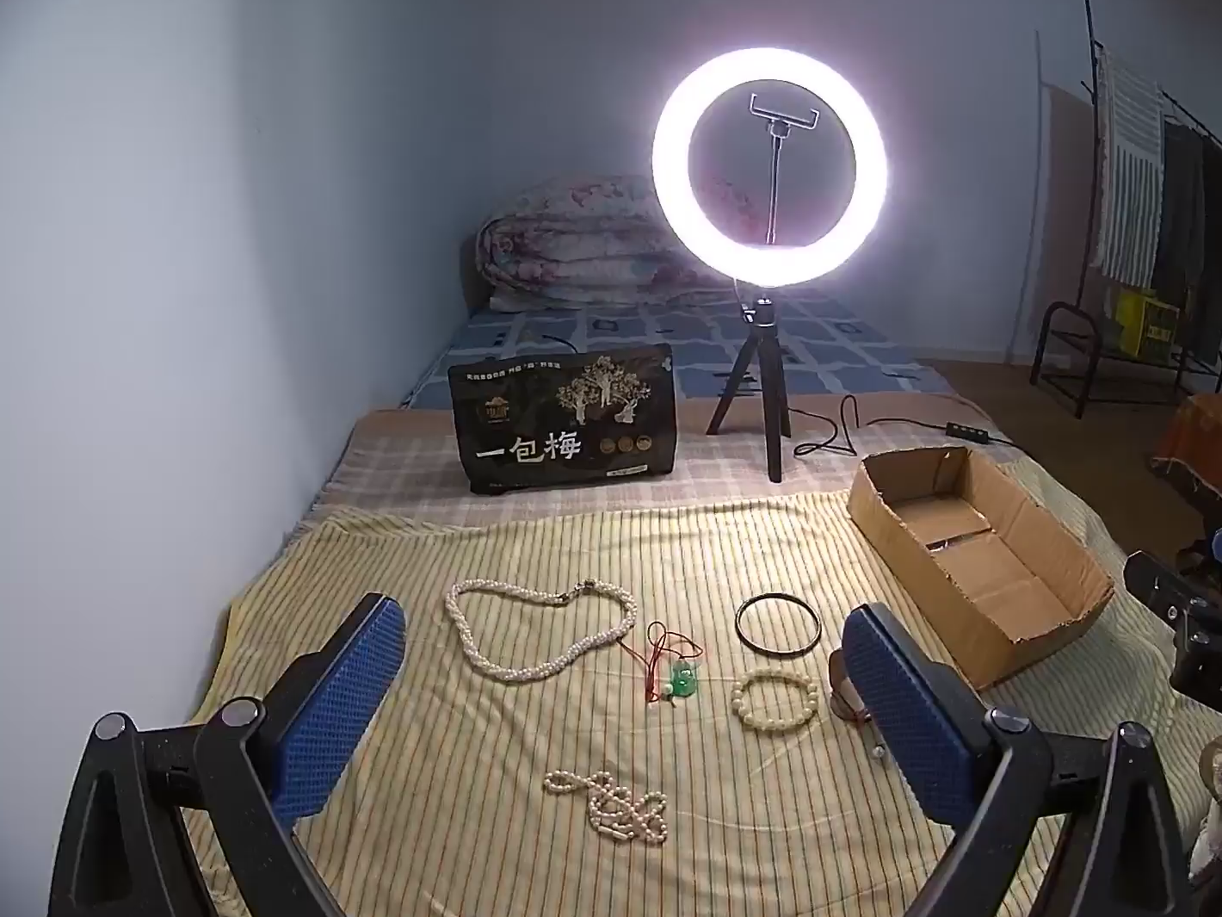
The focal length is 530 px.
Question: Rotate the picture 90 degrees anticlockwise: which edge, bottom or top, is the cardboard box at pixel (996, 574) now closer to?
Answer: Top.

Question: If this photo were printed as a transparency, would the cardboard box at pixel (996, 574) appear on the left or right when viewed face-up?
Answer: Right.

Question: Would a gripper starting at the left edge of the image have more or less risk of hitting the yellow striped cloth at pixel (799, 846) than one at the right edge?
Answer: Less.

